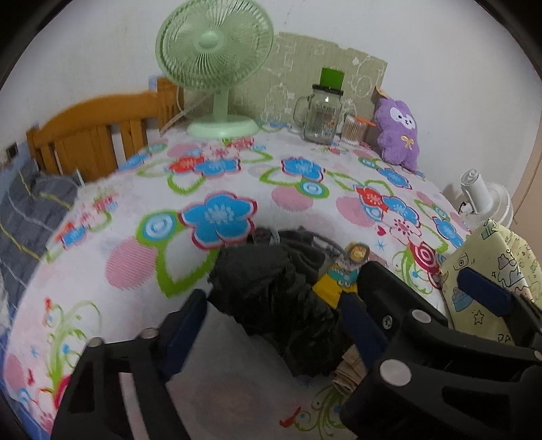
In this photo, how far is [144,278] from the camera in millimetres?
151

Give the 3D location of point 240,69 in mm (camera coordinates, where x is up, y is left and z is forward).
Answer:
(299, 58, 280)

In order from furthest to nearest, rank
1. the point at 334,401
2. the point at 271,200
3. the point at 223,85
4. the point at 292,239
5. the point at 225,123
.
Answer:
the point at 225,123, the point at 223,85, the point at 271,200, the point at 292,239, the point at 334,401

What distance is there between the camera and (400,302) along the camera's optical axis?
0.064 m

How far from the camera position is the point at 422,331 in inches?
1.64

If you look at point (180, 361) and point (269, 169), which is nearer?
point (180, 361)

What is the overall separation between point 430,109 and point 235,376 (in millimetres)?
802

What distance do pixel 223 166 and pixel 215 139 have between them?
0.133 meters

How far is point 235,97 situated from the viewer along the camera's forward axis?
0.478 metres

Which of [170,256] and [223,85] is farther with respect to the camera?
[223,85]

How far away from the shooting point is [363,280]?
0.091m

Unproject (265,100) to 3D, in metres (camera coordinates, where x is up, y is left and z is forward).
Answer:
(0.376, 0.022, 0.486)

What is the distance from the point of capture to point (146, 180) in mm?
253

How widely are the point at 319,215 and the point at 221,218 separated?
0.366 feet

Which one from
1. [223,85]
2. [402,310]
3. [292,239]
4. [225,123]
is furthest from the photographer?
[225,123]

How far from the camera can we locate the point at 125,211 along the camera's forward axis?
8.00 inches

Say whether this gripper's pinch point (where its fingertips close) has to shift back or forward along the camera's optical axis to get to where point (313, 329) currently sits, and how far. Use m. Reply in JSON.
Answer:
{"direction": "back", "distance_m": 0.019}

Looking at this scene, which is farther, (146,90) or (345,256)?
(146,90)

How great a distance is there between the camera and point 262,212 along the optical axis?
23.0 centimetres

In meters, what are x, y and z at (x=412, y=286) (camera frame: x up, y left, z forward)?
(-0.052, -0.146, 0.179)

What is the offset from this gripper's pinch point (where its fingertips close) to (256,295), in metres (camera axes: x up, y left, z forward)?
(0.005, 0.008, -0.029)

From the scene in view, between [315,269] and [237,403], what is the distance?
0.357 feet

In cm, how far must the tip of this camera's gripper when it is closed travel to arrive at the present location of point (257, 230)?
4.8

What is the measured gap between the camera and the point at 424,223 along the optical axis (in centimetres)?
27.1

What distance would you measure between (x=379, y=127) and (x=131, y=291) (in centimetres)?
61.1

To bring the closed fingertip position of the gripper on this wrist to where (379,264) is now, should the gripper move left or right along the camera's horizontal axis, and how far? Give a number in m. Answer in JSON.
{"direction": "right", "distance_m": 0.049}
